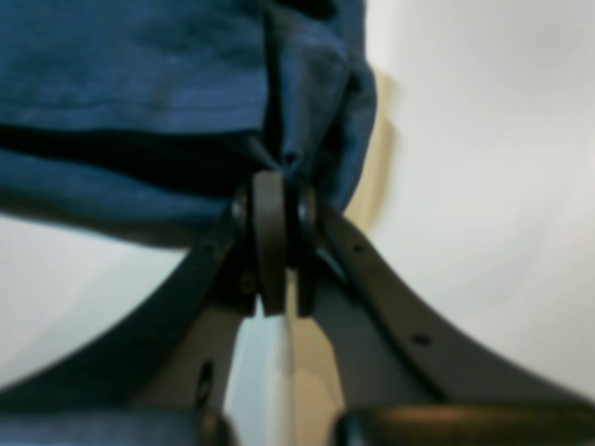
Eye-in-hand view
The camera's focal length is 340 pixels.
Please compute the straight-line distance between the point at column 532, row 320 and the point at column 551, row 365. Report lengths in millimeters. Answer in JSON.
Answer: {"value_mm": 18}
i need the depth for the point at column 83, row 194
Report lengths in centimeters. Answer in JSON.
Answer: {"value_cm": 11.5}
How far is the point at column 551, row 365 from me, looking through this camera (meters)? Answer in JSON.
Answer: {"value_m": 0.131}
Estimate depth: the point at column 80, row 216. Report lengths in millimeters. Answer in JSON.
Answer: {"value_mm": 116}
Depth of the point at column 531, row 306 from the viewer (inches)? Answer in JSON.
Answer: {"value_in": 5.3}
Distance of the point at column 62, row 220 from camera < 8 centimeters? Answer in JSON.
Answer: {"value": false}
